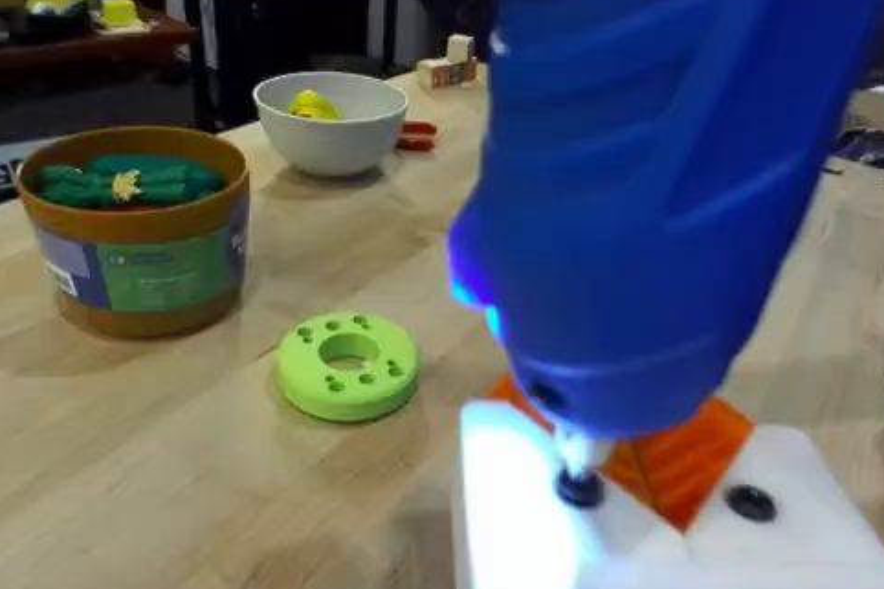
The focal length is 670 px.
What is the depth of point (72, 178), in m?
0.428
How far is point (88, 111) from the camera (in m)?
3.102
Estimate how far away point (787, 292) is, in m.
0.566
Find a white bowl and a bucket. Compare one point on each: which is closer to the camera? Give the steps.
White bowl: at (343, 147), depth ≈ 62.0 cm
Bucket: at (143, 263), depth ≈ 40.0 cm
Comparison: 40.0 < 62.0
Closer: bucket
